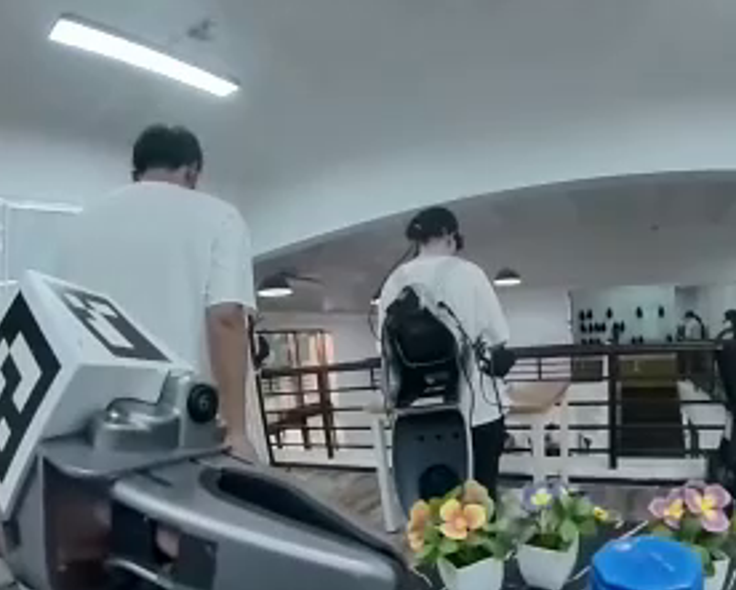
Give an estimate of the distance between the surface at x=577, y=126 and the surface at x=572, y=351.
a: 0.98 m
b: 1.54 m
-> b: 1.54 m
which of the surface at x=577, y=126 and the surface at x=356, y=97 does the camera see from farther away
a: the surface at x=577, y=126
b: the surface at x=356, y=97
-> b: the surface at x=356, y=97
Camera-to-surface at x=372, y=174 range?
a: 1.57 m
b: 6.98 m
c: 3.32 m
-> c: 3.32 m
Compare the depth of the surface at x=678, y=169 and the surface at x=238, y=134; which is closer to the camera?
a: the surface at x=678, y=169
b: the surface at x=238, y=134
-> a: the surface at x=678, y=169
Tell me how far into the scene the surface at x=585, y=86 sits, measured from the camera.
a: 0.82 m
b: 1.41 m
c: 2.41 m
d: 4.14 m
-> c: 2.41 m
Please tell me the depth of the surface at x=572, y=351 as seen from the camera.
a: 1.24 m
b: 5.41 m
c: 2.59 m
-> c: 2.59 m
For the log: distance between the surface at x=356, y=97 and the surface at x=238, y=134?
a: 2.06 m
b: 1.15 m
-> b: 1.15 m
